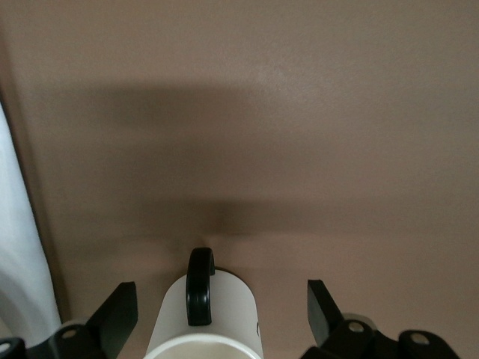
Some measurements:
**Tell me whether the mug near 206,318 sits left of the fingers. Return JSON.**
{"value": true}

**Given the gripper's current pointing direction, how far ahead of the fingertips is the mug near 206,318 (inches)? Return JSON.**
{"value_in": 1}

